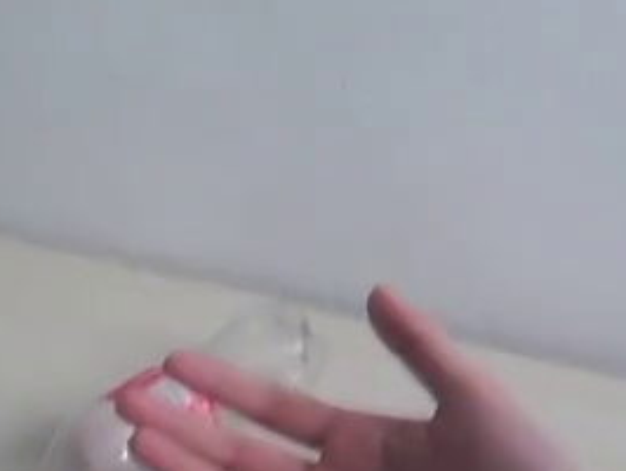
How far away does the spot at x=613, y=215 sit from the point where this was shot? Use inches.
Approximately 29.0 inches
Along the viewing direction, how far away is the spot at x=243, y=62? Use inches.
Approximately 30.0 inches
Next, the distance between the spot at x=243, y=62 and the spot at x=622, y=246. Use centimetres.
Approximately 26.2 centimetres
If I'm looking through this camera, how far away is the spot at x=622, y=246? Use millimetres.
Approximately 745 millimetres
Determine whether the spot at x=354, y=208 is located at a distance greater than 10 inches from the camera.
Yes
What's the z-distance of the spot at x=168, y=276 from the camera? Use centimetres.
Approximately 83.5 centimetres
